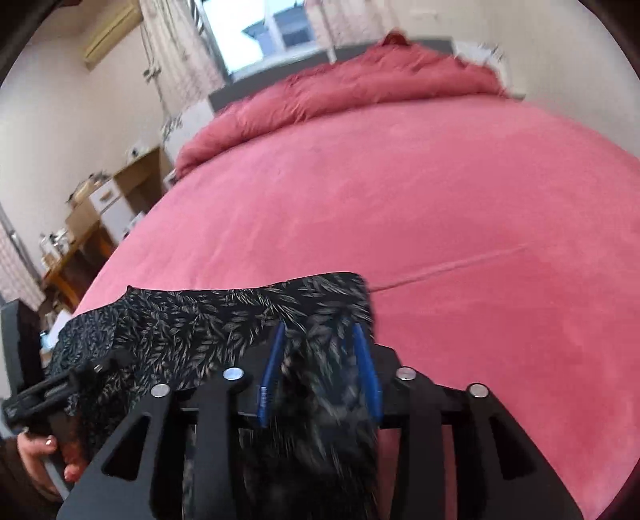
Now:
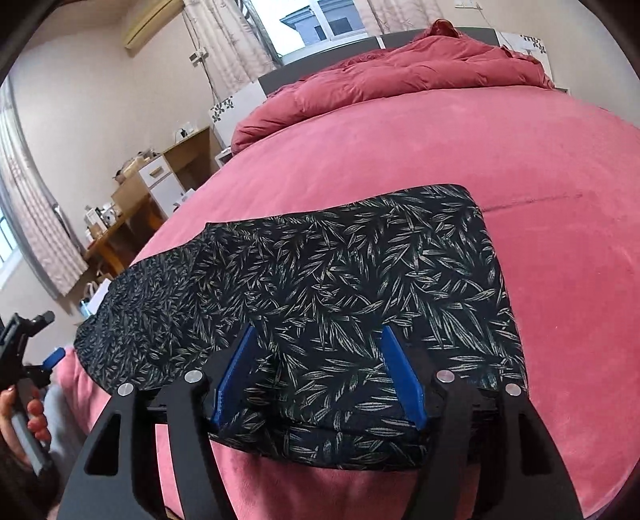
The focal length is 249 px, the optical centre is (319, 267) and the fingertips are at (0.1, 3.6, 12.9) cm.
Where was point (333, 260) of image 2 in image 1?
[212, 356]
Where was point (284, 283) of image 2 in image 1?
[176, 373]
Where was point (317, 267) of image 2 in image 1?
[200, 361]
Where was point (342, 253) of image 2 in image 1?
[221, 350]
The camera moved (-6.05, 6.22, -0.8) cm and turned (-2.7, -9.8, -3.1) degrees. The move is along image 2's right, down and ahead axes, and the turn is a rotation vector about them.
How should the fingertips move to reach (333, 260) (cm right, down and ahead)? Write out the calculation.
In image 1: (212, 356)
Lens distortion: too large to triangulate
Depth by eye ≈ 17.9 cm
Right of the camera = (x - centre x) · depth / focal length = (333 - 319) · 17.9 / 249 = 1.0 cm
Down from the camera = (y - centre y) · depth / focal length = (260 - 267) · 17.9 / 249 = -0.5 cm
Offset = (right, down, depth) - fingertips = (1.0, -0.5, 17.9) - (0.1, 3.6, 12.9) = (0.9, -4.1, 5.0) cm
Between the fingers? no
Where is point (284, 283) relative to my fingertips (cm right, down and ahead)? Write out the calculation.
In image 1: (176, 373)
Lens distortion: too large to triangulate
Depth by eye ≈ 18.4 cm
Right of the camera = (x - centre x) · depth / focal length = (284 - 319) · 18.4 / 249 = -2.6 cm
Down from the camera = (y - centre y) · depth / focal length = (283 - 267) · 18.4 / 249 = 1.2 cm
Offset = (right, down, depth) - fingertips = (-2.6, 1.2, 18.4) - (0.1, 3.6, 12.9) = (-2.7, -2.4, 5.5) cm
Between the fingers? no
